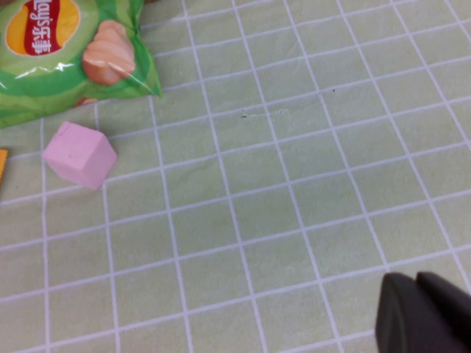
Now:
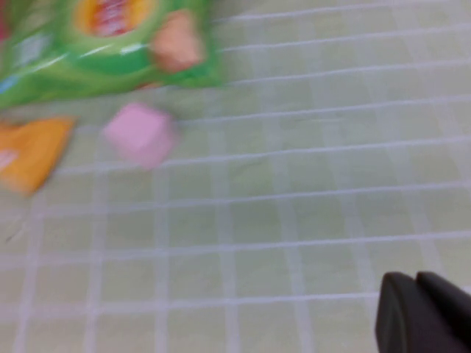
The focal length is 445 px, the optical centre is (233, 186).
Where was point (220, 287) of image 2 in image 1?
[175, 297]
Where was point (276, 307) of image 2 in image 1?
[232, 310]
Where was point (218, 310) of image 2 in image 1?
[175, 321]
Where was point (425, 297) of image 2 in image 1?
on the gripper
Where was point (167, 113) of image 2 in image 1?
[109, 127]
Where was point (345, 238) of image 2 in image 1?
[295, 231]
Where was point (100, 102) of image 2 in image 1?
[40, 125]
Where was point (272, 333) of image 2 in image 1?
[230, 336]
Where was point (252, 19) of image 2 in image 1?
[187, 20]
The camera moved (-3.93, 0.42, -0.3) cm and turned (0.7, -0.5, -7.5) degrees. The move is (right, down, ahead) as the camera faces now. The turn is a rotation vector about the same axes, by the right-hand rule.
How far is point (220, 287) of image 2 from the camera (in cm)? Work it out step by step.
Same point in image 1: (175, 297)
Lens distortion: small
Corrected for the turn = (175, 297) rotated by (-0.7, 0.5, 7.5) degrees = (164, 294)
Parallax in x = 164 - 220 = -56 px
Pixels from centre = 164 - 233 = -69 px
Depth = (focal length * move right - pixels from centre * move ahead) / parallax = (445 * (-3.93) - (-69) * (-0.3)) / (-56) = (-1748.85 - 20.7) / (-56) = -1769.55 / (-56) = 31.6 cm
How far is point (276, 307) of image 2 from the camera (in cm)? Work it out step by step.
Same point in image 1: (232, 310)
Lens distortion: small
Corrected for the turn = (232, 310) rotated by (-0.7, 0.5, 7.5) degrees = (219, 315)
Parallax in x = 219 - 276 = -57 px
Pixels from centre = 219 - 233 = -14 px
Depth = (focal length * move right - pixels from centre * move ahead) / parallax = (445 * (-3.93) - (-14) * (-0.3)) / (-57) = (-1748.85 - 4.2) / (-57) = -1753.05 / (-57) = 30.8 cm
